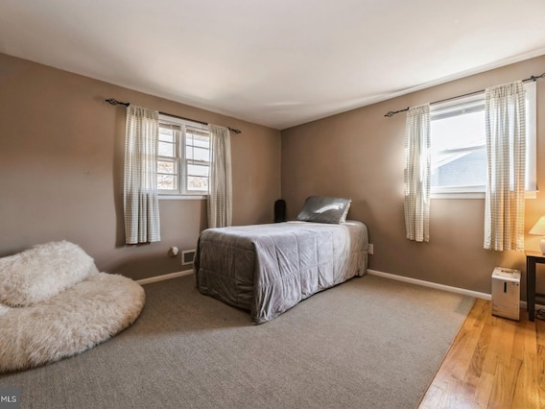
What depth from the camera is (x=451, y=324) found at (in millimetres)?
2041

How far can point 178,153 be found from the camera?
3.20m

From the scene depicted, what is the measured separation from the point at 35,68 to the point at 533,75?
4.61 metres

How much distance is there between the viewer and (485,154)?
2.57 m

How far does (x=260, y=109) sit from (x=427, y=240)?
271 centimetres

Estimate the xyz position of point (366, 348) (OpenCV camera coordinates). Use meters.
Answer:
(0.62, 0.96, 1.69)

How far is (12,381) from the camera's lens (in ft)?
4.14

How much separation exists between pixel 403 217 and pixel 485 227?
764 millimetres

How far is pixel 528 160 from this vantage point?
91.8 inches

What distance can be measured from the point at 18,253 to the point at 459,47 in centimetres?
413

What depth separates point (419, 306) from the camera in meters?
2.36

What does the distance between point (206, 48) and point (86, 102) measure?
4.83ft

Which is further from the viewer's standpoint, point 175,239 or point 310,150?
point 310,150

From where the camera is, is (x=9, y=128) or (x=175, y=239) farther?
(x=175, y=239)

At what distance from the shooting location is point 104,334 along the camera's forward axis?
1.62 meters

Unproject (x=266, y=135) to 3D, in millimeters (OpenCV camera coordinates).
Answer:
(-122, -1204, 4303)

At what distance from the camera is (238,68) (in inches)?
96.6

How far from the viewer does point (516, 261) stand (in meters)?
2.43

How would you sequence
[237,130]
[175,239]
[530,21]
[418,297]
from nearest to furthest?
1. [530,21]
2. [418,297]
3. [175,239]
4. [237,130]

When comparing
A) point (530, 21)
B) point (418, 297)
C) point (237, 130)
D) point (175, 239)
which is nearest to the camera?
point (530, 21)

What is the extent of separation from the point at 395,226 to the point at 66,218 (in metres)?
3.73

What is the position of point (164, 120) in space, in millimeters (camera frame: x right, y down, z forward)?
(-1377, -1067, 3052)

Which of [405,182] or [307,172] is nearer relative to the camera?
[405,182]
